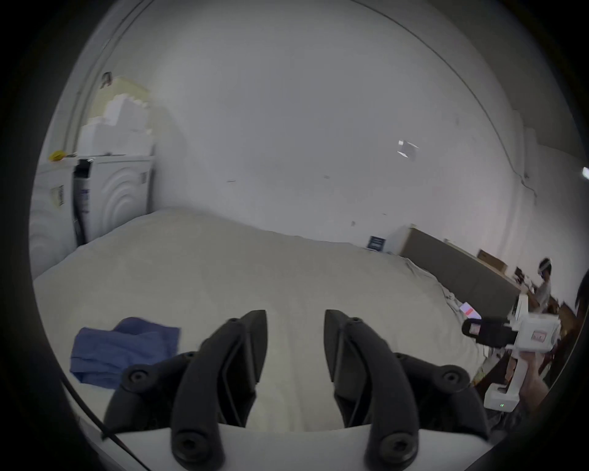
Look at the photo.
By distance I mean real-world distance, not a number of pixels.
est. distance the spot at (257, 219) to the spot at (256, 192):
0.20 metres
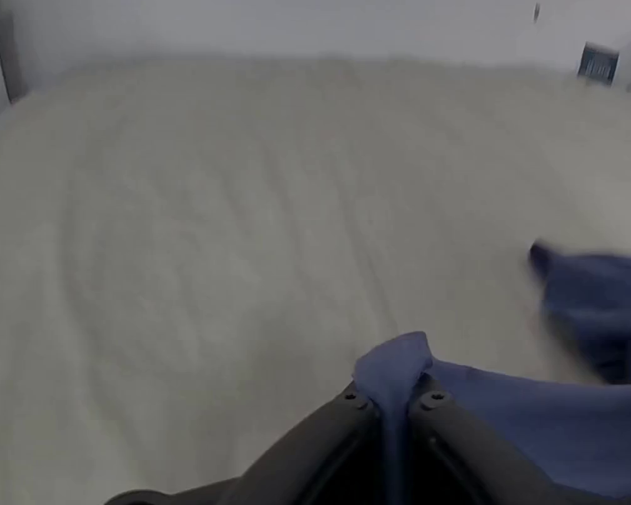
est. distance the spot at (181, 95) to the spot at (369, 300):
0.49 metres
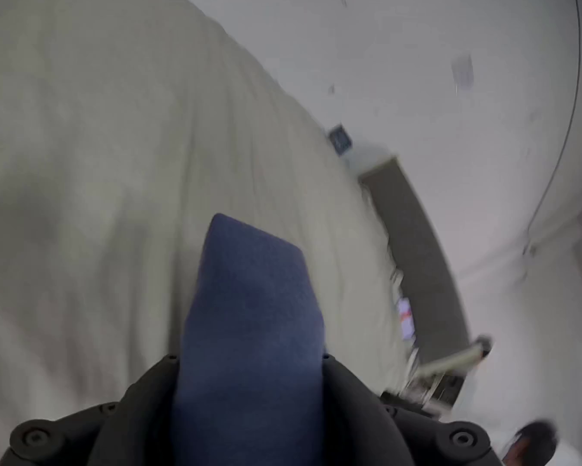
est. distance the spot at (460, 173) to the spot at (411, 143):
0.73 metres
